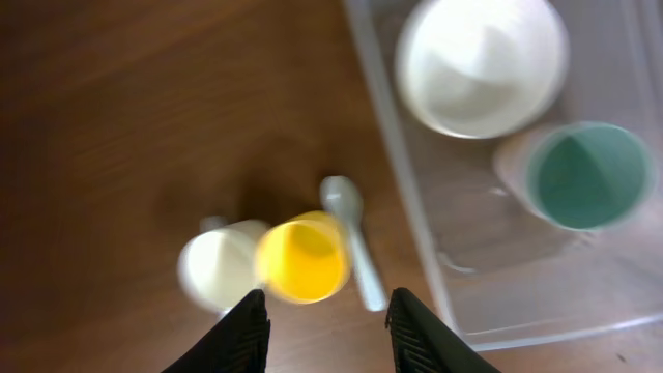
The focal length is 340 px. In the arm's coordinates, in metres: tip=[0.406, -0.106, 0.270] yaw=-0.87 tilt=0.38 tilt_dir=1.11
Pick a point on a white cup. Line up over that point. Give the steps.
White cup: at (218, 257)
Spot straight below the gripper: (371, 190)
Error right in the image ≈ -0.146 m
Error up in the image ≈ -0.063 m
Image right, in the arm's axes = (cos(yaw), sin(yaw)) = (cos(-0.87), sin(-0.87)) = (0.645, -0.764)
Image up, in the arm's axes = (-sin(yaw), cos(yaw)) = (0.764, 0.645)
Move = error right × image right + error up × image up = -0.146 × (0.645, -0.764) + (-0.063) × (0.764, 0.645) = (-0.142, 0.071) m
Goal = tip + move = (0.406, -0.106) + (-0.142, 0.071) = (0.264, -0.035) m
Distance to move = √((-0.142)² + 0.071²) = 0.159 m
Lined up before moving (within 0.02 m)? 0.159 ≥ 0.02, so no
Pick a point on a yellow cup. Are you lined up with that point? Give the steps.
Yellow cup: at (303, 259)
Spot straight below the gripper: (371, 190)
Error right in the image ≈ -0.063 m
Error up in the image ≈ -0.064 m
Image right, in the arm's axes = (cos(yaw), sin(yaw)) = (cos(-0.87), sin(-0.87)) = (0.645, -0.764)
Image up, in the arm's axes = (-sin(yaw), cos(yaw)) = (0.764, 0.645)
Move = error right × image right + error up × image up = -0.063 × (0.645, -0.764) + (-0.064) × (0.764, 0.645) = (-0.090, 0.007) m
Goal = tip + move = (0.406, -0.106) + (-0.090, 0.007) = (0.316, -0.099) m
Distance to move = √((-0.090)² + 0.007²) = 0.090 m
Lined up (within 0.02 m)? 0.090 ≥ 0.02, so no
